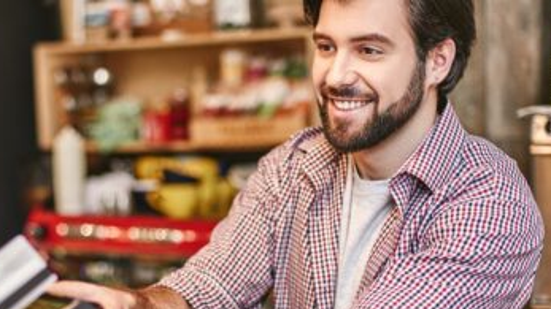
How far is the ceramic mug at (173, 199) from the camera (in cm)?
428.9
